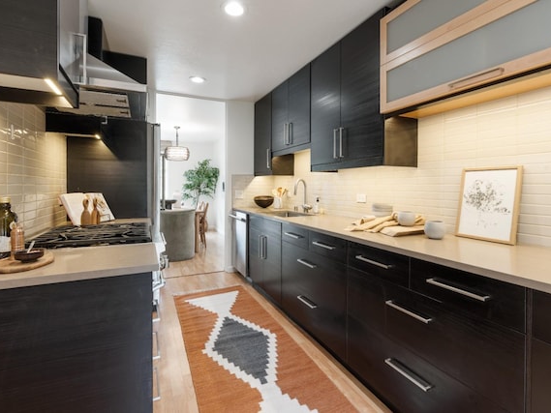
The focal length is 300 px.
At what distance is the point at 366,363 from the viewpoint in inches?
66.9

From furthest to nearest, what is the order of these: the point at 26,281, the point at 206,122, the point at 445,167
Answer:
the point at 206,122 → the point at 445,167 → the point at 26,281

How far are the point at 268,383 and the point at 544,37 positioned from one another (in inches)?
86.7

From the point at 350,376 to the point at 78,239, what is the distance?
181 cm

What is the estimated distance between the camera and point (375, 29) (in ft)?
6.72

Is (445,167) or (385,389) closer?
(385,389)

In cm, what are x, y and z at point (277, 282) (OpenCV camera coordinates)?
(2, 74, 289)

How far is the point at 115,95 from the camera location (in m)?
1.63

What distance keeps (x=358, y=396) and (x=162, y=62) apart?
3188 millimetres

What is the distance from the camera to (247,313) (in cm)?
281

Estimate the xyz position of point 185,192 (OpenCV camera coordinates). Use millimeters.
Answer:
(-2450, -371, 8165)

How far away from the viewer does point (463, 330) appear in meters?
1.17

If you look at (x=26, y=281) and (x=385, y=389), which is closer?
(x=26, y=281)

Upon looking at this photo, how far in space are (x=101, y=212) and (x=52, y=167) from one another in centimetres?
48

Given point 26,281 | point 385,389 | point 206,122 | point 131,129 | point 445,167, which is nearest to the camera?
point 26,281

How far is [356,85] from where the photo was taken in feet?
7.33

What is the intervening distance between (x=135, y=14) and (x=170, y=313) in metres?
2.48

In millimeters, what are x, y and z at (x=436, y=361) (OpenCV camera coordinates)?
(701, 674, 1279)

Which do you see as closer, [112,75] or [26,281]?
[26,281]

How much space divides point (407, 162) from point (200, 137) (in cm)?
652

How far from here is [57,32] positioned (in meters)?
1.15

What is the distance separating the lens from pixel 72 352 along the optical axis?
112 centimetres

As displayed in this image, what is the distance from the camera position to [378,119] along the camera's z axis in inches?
80.5
